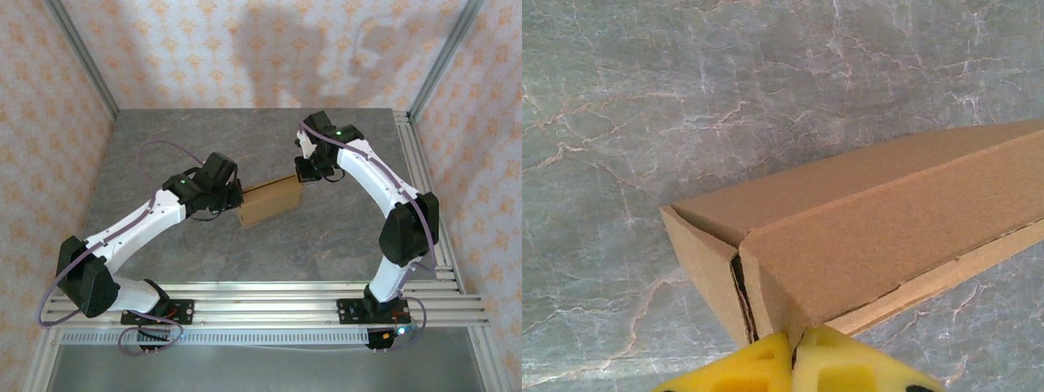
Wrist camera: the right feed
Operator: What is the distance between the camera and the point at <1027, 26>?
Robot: About 14.2 inches
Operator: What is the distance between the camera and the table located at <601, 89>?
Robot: About 8.4 inches
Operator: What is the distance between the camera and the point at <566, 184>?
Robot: About 8.2 inches
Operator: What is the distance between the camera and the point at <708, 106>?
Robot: About 9.4 inches
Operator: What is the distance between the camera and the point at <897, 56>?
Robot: About 11.7 inches
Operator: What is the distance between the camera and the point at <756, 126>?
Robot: About 9.9 inches
